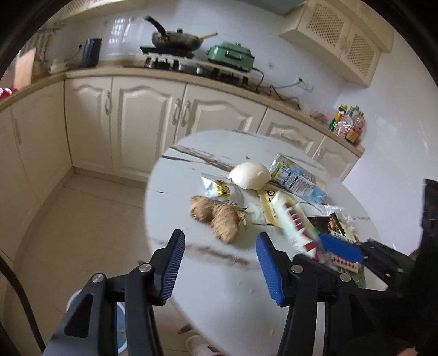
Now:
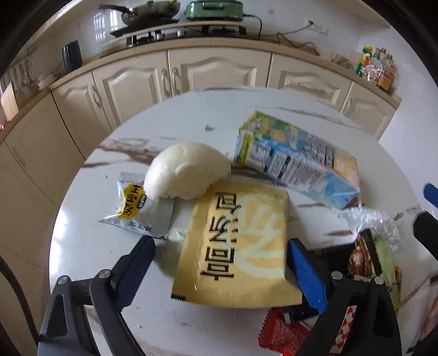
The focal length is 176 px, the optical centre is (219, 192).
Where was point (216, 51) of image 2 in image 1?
[226, 97]
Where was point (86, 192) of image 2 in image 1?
[176, 170]
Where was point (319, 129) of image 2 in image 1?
hidden
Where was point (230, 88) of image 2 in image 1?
[239, 134]
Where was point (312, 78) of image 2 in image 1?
[292, 130]
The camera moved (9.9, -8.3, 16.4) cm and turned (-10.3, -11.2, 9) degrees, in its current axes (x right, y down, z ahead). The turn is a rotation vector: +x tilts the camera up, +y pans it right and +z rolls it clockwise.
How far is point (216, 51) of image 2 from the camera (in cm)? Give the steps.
Match in image 1: (226, 97)
Lens distortion: too large to triangulate
Estimated depth ≈ 46.9 cm
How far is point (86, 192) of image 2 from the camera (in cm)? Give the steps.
Match in image 1: (176, 170)
Lens distortion: too large to triangulate
Estimated depth ≈ 13.0 cm
